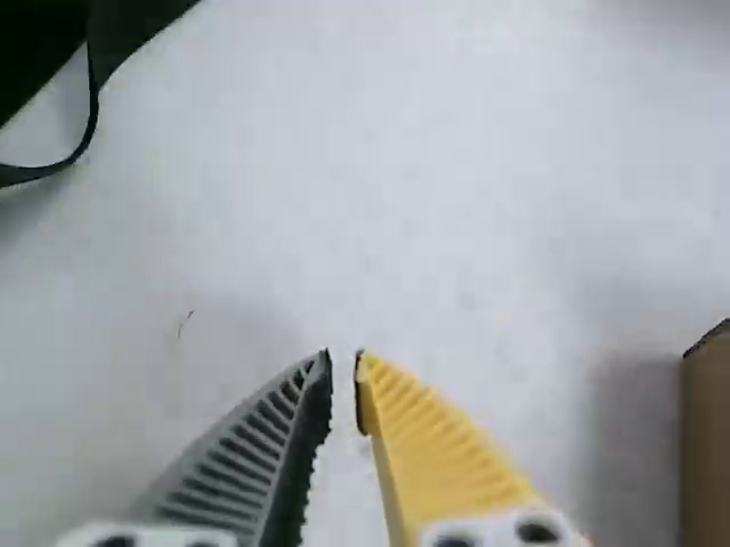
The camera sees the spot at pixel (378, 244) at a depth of 9 in.
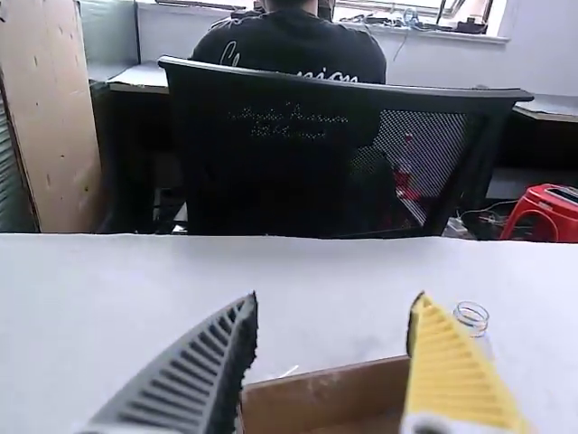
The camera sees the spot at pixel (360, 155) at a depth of 23 in.
